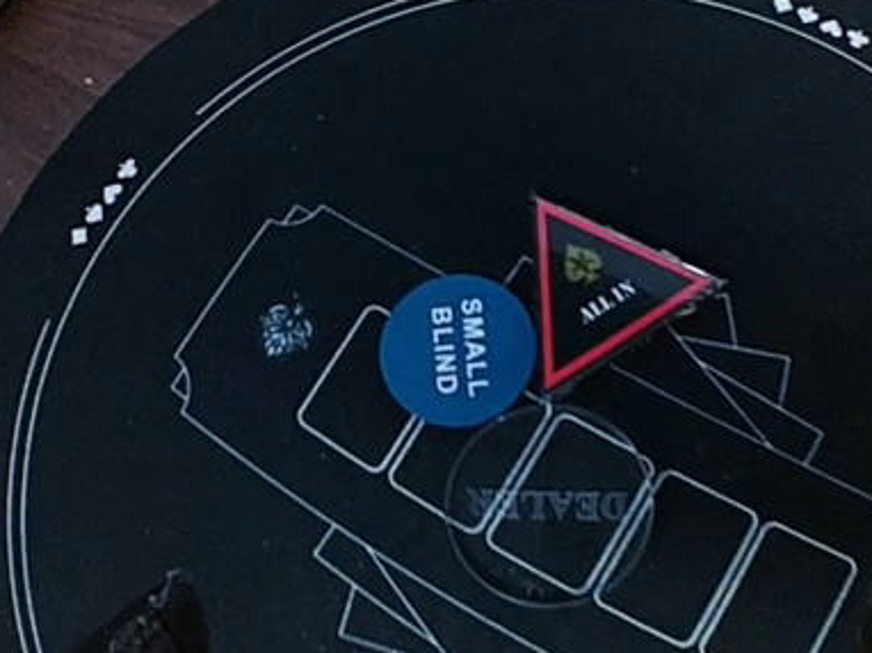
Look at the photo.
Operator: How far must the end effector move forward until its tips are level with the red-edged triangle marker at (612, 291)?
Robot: Looks like 143 mm.
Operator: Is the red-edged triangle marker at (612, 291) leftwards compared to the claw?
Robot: No.
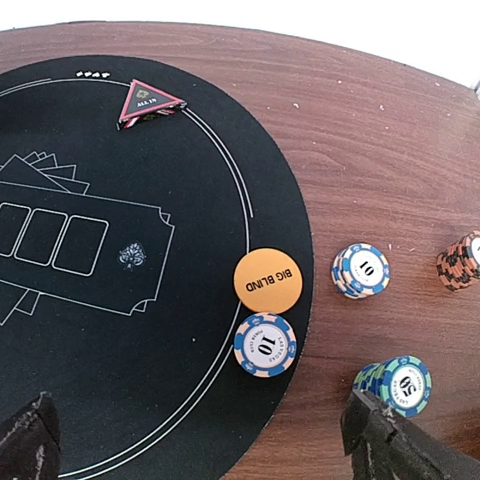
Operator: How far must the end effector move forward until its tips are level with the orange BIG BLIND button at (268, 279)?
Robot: Looks like 138 mm.
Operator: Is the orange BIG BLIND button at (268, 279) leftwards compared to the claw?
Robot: No.
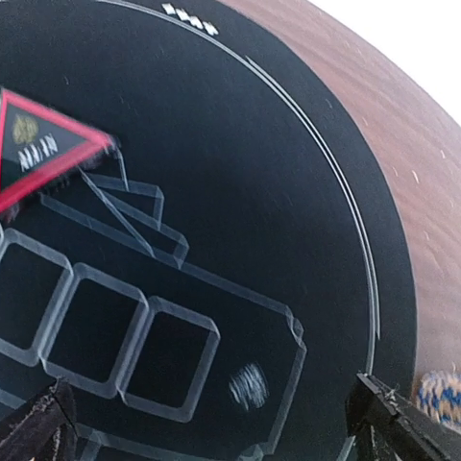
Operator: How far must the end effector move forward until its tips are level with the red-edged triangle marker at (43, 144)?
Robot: Looks like 70 mm.
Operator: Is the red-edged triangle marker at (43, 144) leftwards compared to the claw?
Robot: Yes.
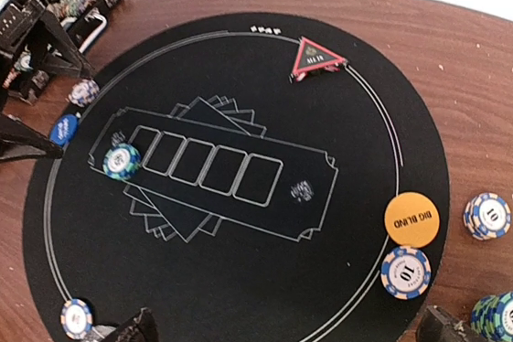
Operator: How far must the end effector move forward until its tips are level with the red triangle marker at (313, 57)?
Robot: Looks like 290 mm.
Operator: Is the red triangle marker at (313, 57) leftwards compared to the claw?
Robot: No.
